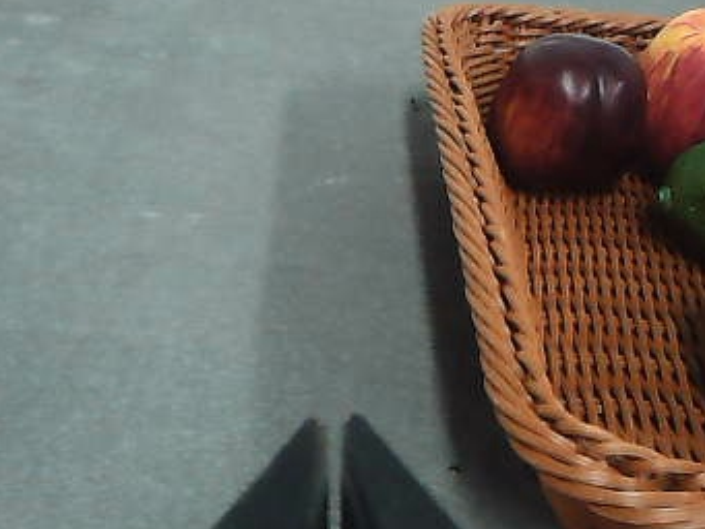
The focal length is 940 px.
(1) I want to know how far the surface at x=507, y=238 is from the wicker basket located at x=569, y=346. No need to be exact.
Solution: 6 centimeters
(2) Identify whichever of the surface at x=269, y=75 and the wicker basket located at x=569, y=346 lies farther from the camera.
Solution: The surface at x=269, y=75
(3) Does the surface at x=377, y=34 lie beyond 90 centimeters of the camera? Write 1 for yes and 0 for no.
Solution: 0
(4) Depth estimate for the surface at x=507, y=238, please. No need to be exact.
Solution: 28 centimeters
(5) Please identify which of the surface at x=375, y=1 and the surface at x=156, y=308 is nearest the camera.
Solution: The surface at x=156, y=308
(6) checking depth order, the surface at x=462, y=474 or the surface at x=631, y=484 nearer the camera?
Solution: The surface at x=631, y=484
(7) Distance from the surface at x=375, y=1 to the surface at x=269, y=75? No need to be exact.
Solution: 14 centimeters
